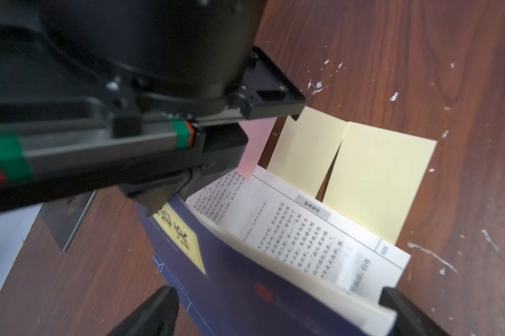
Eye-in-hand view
Q: Camera view: the pale yellow sticky note at (383, 159) left or right of the gripper?
A: Right.
Q: Camera view: the yellow title label left or right of the gripper?
A: Left.
Q: What's the camera depth reading for the pale yellow sticky note at (383, 159)?
A: 153mm.
Q: How deep is the yellow title label relative to the fingertips, in the gripper's pointing direction?
A: 20mm.
